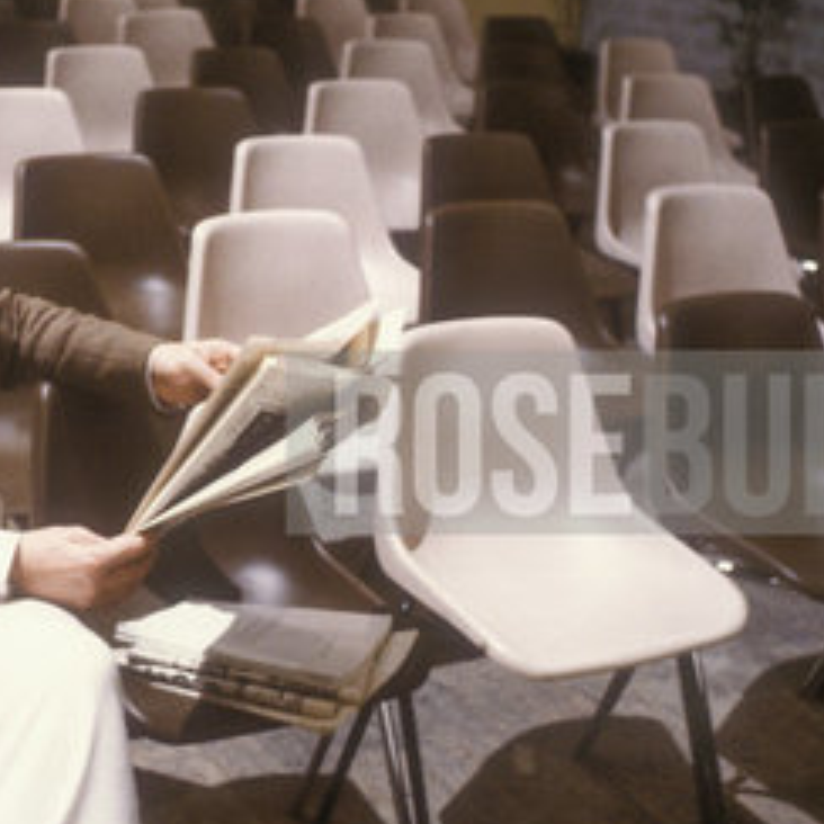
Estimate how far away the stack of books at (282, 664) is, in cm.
199.5
